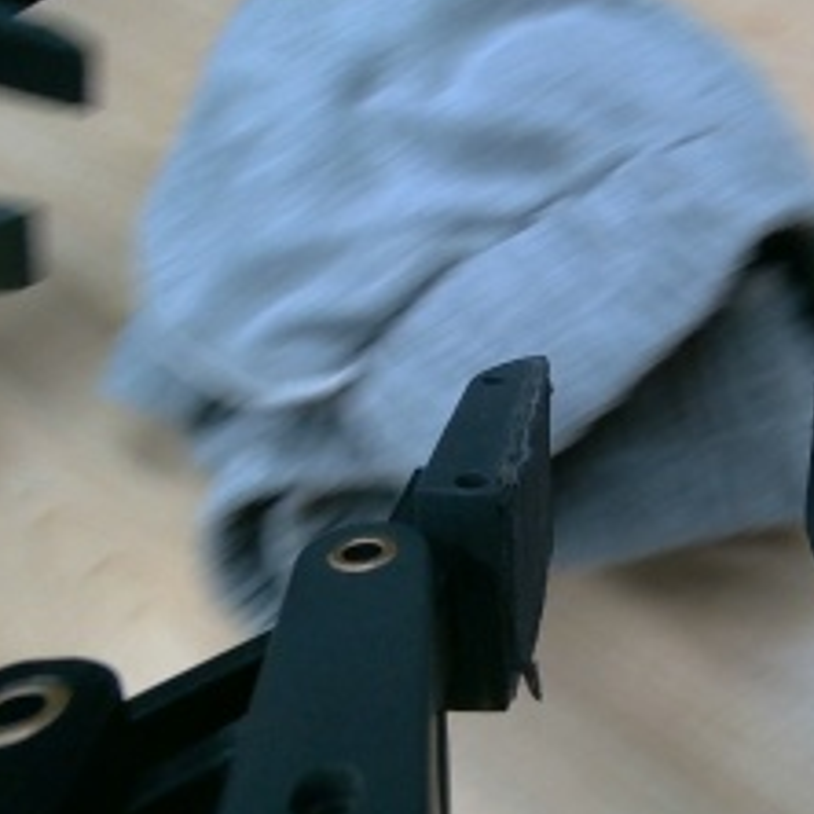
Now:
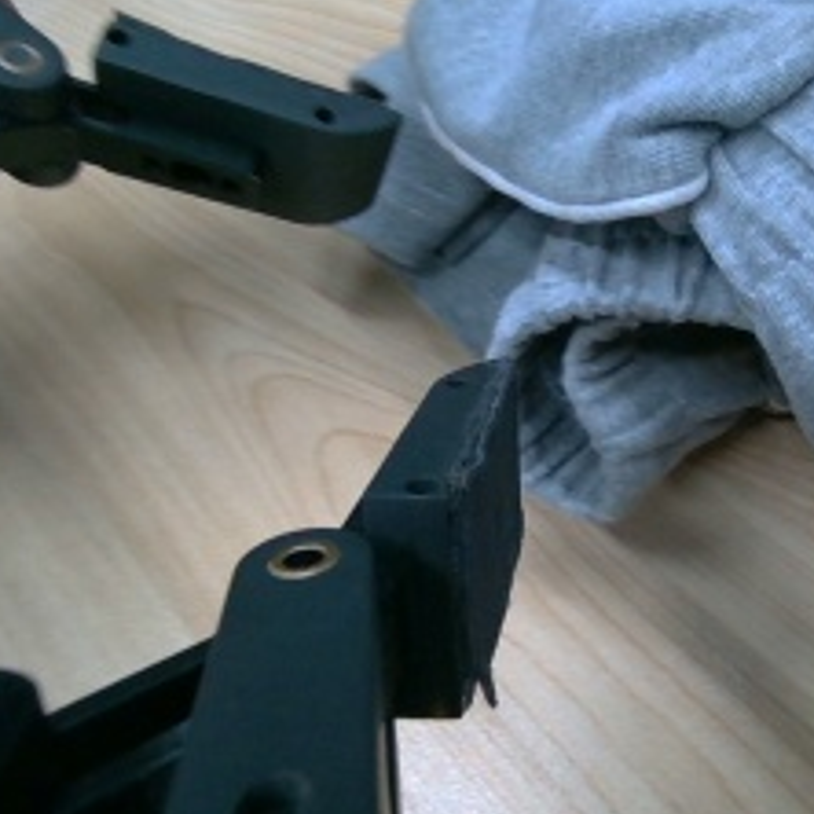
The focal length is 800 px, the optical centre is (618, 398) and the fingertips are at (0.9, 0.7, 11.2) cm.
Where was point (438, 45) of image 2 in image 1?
[153, 249]
